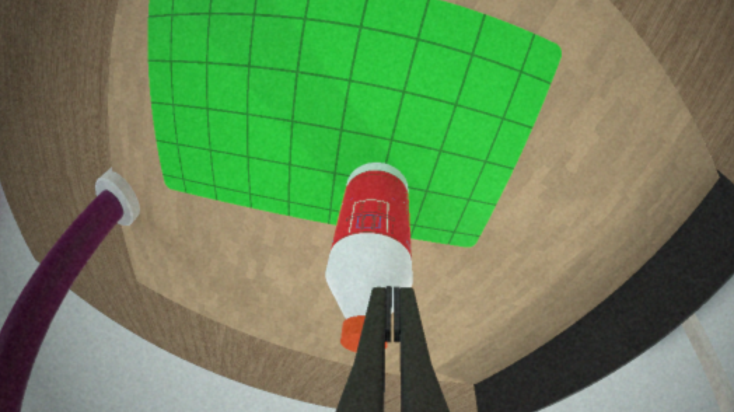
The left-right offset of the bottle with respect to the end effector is 0.018 m left.
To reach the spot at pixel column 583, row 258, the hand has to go right.
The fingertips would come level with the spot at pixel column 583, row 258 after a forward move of 0.195 m.
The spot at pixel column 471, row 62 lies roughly 0.211 m from the fingertips.
